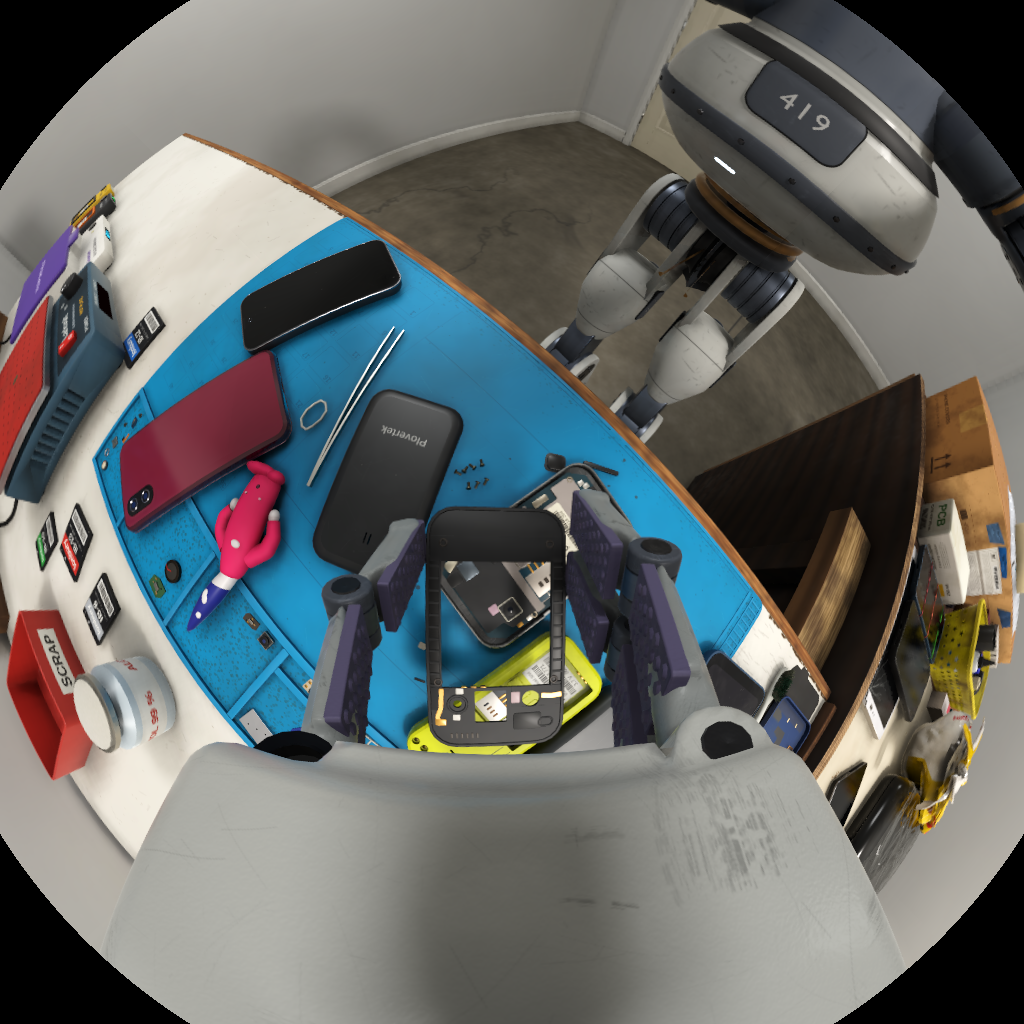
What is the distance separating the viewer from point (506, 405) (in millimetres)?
203

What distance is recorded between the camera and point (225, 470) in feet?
0.548

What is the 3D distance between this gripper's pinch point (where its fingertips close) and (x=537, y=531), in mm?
29

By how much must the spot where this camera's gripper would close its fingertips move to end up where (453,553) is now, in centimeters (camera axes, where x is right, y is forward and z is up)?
(-1.8, 1.6, 0.1)

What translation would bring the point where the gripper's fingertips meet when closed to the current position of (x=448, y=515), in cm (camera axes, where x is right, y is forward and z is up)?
(-2.0, 1.8, 1.6)

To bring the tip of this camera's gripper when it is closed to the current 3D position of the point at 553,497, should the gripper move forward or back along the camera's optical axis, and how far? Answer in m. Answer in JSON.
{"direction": "forward", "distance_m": 0.065}

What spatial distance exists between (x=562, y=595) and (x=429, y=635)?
0.188ft

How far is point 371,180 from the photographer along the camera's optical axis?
1.132 m

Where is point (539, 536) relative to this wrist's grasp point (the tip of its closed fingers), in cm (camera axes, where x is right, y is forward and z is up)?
(1.7, 2.2, 0.8)

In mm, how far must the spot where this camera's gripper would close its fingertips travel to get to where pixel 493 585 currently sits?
56

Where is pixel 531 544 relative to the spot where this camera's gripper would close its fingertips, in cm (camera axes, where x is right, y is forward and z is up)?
(1.3, 2.1, 0.4)

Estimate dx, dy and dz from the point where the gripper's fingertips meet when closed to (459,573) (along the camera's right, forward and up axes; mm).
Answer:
(-21, 51, -13)

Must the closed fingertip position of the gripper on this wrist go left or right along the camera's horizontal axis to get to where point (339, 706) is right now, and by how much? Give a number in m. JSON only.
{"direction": "left", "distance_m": 0.026}

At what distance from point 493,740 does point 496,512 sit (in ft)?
0.325

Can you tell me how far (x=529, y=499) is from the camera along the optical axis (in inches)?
7.59

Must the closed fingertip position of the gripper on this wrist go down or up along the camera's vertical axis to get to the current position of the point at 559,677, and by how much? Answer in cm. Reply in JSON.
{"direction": "down", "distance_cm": 5.3}

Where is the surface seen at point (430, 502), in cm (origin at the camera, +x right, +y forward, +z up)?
(-4.2, 18.6, 0.5)

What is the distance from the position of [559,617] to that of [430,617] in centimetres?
5.3

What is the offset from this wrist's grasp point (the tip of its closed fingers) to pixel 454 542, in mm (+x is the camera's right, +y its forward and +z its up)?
(-18, 17, 5)

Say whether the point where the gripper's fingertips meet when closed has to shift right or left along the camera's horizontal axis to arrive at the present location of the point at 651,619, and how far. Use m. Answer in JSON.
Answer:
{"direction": "right", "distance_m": 0.034}
